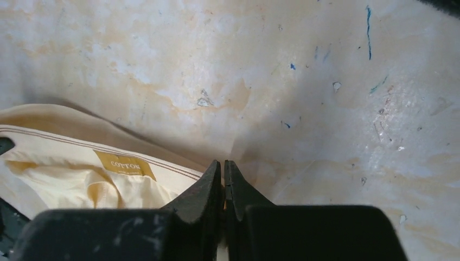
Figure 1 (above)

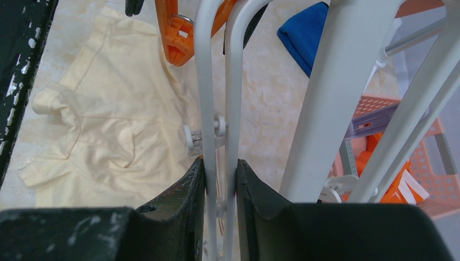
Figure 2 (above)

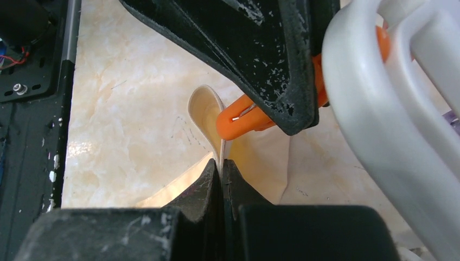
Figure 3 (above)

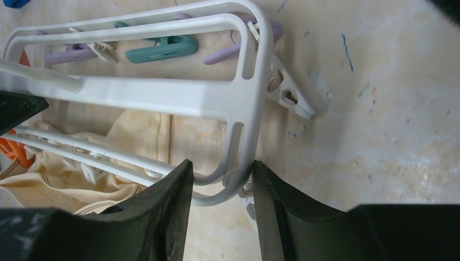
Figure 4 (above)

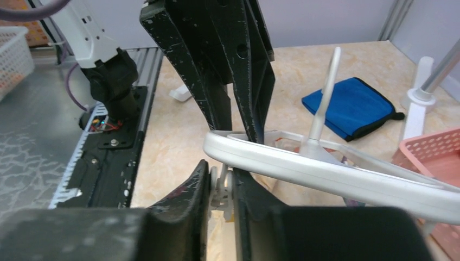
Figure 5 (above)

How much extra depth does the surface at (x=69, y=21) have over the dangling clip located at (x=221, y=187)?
22.1 centimeters
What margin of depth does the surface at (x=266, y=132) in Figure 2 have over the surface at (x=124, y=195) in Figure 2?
11.1 centimeters
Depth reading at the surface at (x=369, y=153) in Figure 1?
12.8 centimeters
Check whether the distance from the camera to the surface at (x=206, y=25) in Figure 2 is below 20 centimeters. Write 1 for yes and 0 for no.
1
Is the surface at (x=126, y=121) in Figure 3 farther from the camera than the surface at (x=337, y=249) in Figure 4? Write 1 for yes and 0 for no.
1
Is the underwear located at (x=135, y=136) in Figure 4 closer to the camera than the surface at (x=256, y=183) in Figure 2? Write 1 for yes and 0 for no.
0
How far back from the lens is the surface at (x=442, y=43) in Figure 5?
58.3 centimeters
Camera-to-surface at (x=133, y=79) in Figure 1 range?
17.9 centimeters
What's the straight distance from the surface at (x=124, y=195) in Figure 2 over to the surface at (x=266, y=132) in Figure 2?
22.6 centimeters
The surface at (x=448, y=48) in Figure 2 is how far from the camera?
10.7 centimeters
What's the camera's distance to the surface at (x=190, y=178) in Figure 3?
21.4 centimeters
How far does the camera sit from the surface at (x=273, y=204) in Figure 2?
7.9 centimeters
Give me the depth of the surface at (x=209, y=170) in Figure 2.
12.2 centimeters
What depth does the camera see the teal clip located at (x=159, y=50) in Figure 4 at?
20.2 centimeters
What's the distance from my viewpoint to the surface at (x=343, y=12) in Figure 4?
14.6 centimeters
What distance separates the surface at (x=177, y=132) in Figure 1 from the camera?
17.7 centimeters
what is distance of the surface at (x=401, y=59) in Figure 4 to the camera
13.3 centimeters
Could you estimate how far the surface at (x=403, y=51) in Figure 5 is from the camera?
69.1 centimeters
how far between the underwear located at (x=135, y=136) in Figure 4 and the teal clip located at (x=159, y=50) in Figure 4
8.5 centimeters
